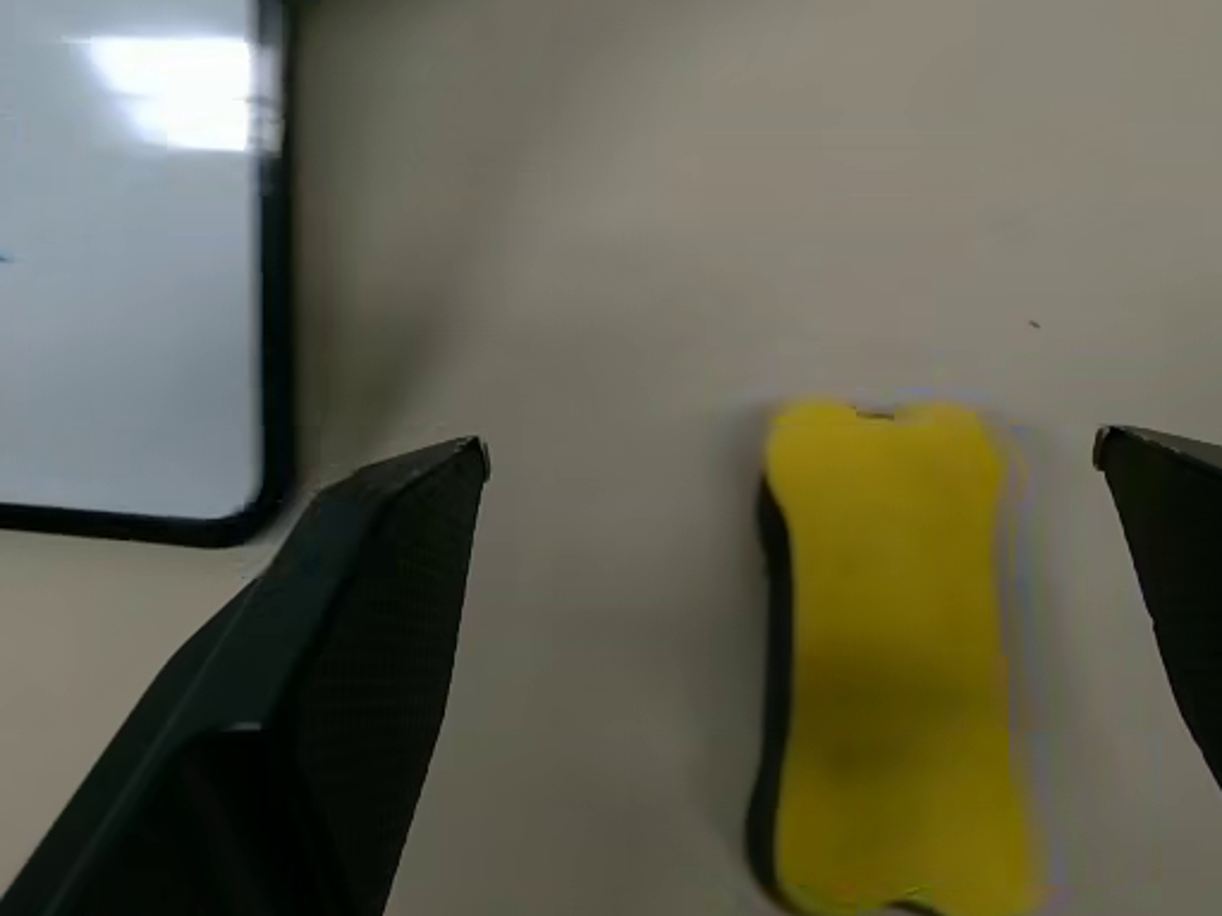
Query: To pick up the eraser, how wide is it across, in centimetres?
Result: 4
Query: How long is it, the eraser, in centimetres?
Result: 7
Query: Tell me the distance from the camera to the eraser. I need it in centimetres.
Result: 14
